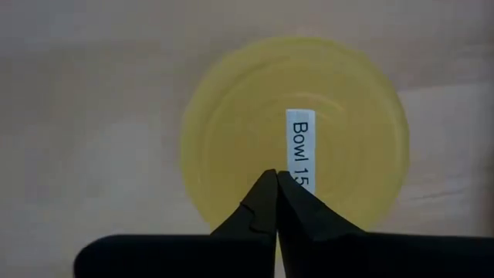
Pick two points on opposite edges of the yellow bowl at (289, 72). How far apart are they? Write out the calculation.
Real span ≈ 13.1 cm
Opposite edges: (181, 133), (407, 132)
Span in pixels = √((407 - 181)² + (133 - 132)²) = 226 px
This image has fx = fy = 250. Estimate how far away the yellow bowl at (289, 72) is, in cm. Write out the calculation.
Depth = focal length · real span / span in pixels = 250 · 13.1 / 226 = 14.5 cm
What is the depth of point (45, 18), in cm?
12.4
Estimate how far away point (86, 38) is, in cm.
12.7
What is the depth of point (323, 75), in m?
0.13
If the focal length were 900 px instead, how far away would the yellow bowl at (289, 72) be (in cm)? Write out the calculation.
Depth = focal length · real span / span in pixels = 900 · 13.1 / 226 = 52.2 cm
